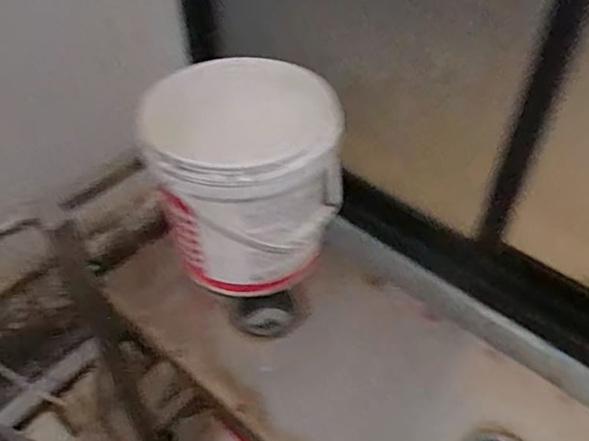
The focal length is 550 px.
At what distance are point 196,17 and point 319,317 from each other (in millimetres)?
542

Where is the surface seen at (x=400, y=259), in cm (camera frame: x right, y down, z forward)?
(18.9, 7.0, 98.6)

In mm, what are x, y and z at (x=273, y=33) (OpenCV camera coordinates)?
(-30, -273, 807)

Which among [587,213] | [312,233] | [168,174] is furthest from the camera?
[587,213]

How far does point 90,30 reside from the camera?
869 mm

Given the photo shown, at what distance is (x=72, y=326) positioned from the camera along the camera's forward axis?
1377 mm

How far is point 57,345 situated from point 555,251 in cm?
118.3

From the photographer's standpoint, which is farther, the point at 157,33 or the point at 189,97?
the point at 189,97

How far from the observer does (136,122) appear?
1002 mm

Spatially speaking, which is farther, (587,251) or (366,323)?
(587,251)

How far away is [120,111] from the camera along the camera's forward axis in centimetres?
99.3

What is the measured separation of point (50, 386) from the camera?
141.0 centimetres

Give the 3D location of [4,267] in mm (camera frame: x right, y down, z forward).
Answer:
(-654, 105, 1247)

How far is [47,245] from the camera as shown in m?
1.242

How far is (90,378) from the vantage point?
1416 mm

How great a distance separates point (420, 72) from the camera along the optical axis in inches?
34.85

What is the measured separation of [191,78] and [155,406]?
897mm

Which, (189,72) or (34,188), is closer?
(189,72)

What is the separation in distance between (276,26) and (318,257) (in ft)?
1.287

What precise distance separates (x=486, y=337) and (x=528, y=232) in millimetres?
275

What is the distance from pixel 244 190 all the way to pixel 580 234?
27.65 inches

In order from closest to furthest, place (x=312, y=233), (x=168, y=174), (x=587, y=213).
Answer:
(x=168, y=174)
(x=312, y=233)
(x=587, y=213)

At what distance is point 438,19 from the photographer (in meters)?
0.791
